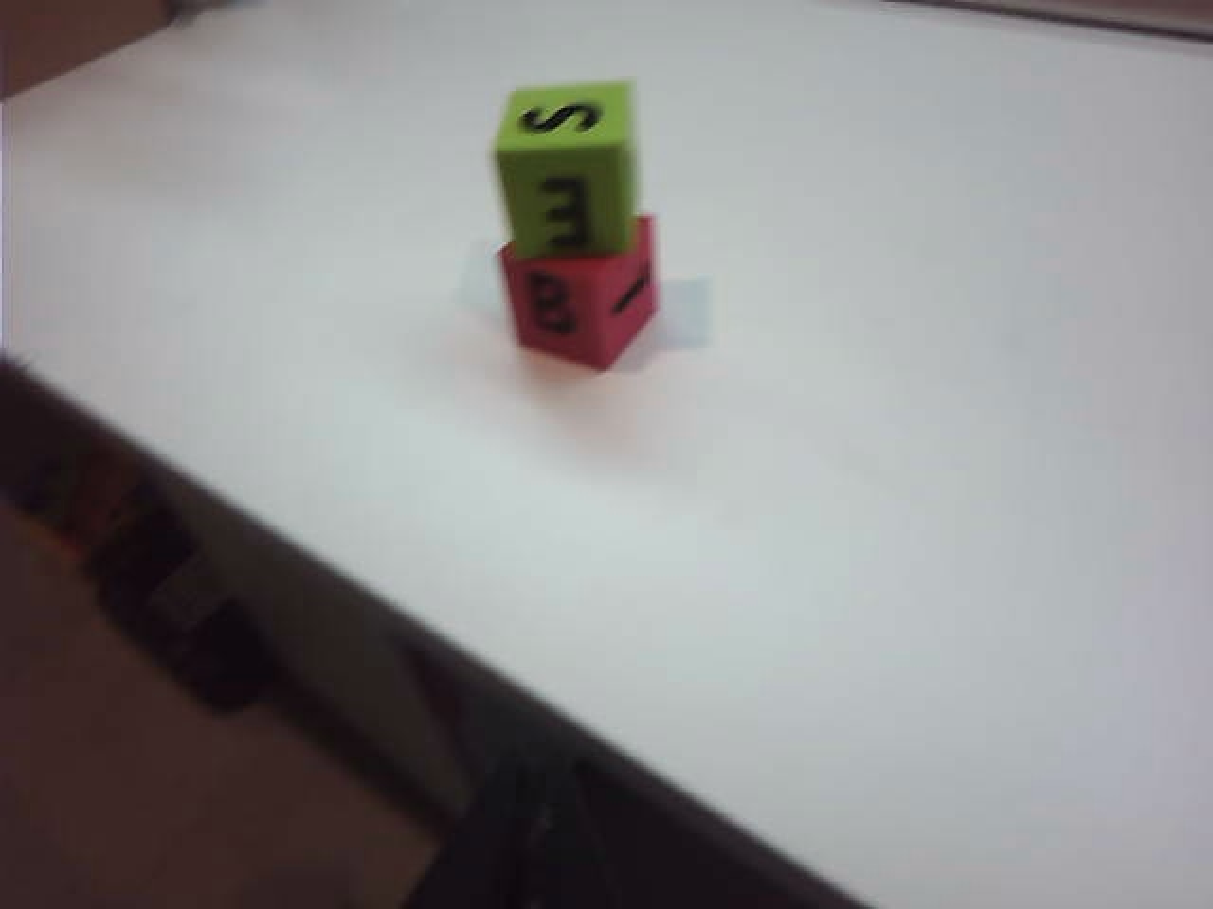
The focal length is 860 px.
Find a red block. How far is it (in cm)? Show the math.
Pixel: (579, 307)
Edges: (514, 315), (655, 285)
Apparent size = sqrt((655 - 514)**2 + (315 - 285)**2) = 144 px
True size ~ 6.4 cm
Distance = focal length * true size / apparent size = 860 * 6.4 / 144 = 38.2 cm
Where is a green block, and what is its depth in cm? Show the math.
Pixel: (565, 169)
Edges: (560, 87), (570, 254)
Apparent size = sqrt((570 - 560)**2 + (254 - 87)**2) = 167 px
True size ~ 6.4 cm
Distance = focal length * true size / apparent size = 860 * 6.4 / 167 = 33.0 cm
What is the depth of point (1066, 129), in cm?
47.4
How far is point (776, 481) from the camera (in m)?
0.328
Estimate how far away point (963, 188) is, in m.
0.446
